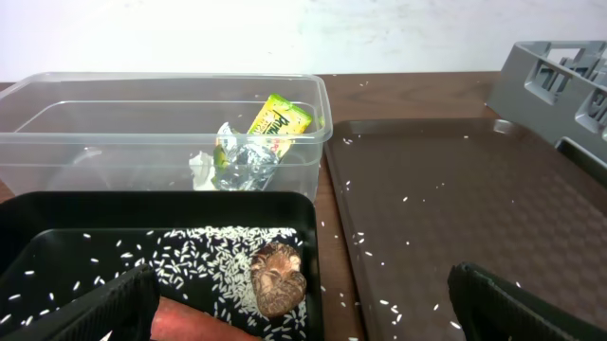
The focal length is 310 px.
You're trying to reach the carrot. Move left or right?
left
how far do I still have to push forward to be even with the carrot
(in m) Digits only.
0.066
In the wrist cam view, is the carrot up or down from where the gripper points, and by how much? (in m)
down by 0.107
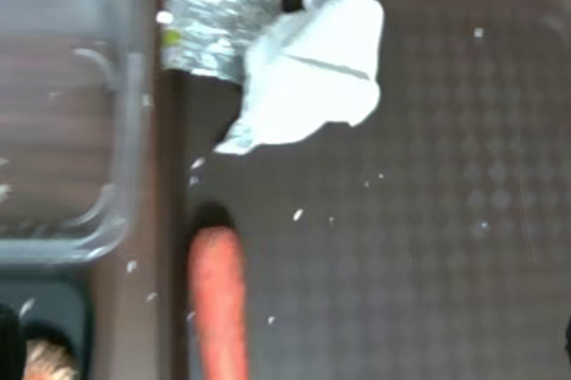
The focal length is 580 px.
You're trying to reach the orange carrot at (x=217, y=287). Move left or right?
left
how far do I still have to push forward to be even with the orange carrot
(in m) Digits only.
0.153
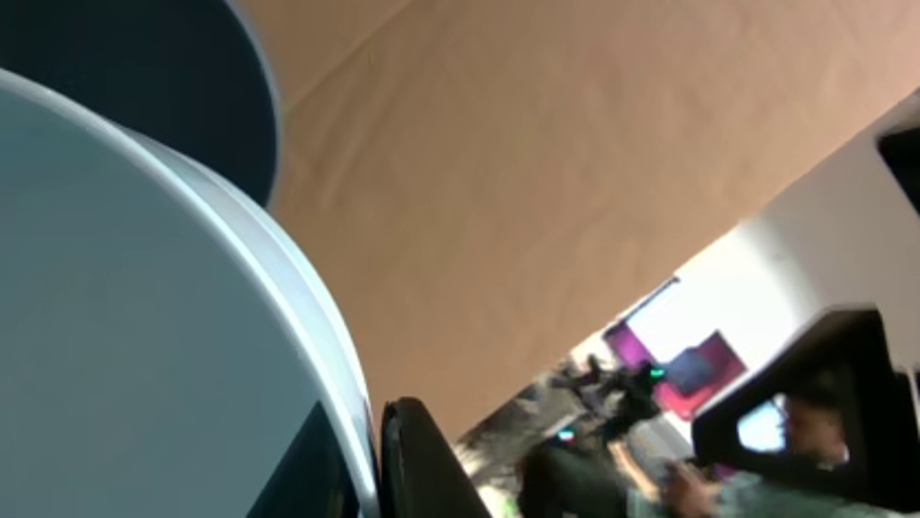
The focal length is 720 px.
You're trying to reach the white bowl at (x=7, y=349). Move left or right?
left
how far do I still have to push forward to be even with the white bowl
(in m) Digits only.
0.032
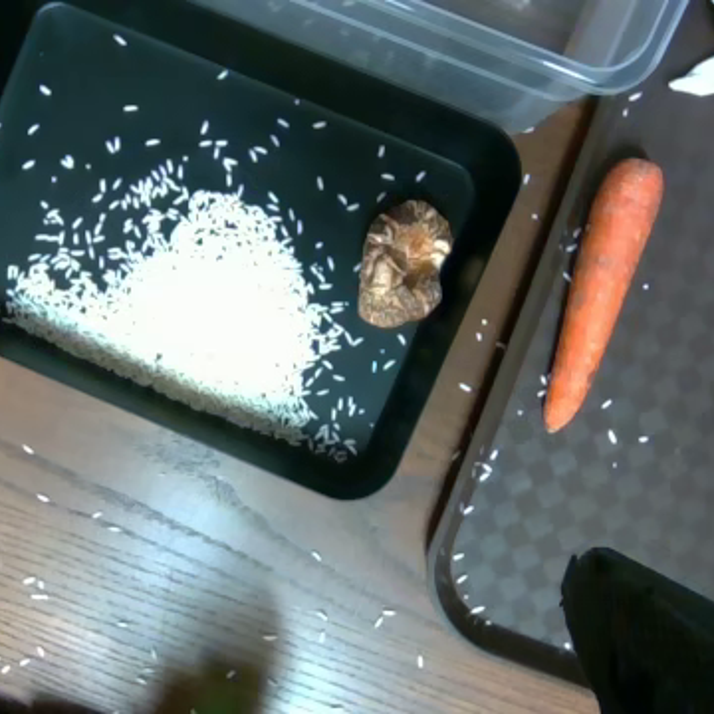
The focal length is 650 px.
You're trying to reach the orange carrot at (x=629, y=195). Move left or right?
right
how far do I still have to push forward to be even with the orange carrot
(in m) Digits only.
0.233
